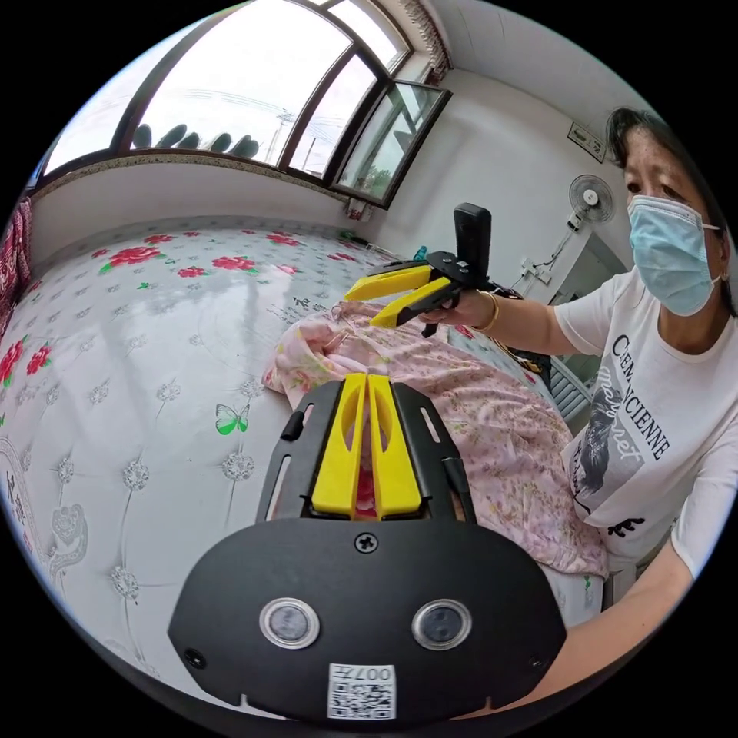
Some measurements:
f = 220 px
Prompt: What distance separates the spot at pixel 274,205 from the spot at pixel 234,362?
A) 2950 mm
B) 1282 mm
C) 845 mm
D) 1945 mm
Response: B

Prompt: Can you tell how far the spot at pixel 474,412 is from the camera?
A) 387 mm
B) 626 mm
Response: A

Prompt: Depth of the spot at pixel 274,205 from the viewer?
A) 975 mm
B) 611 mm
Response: A

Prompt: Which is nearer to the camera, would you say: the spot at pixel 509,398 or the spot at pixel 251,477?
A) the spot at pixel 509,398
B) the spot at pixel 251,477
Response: B

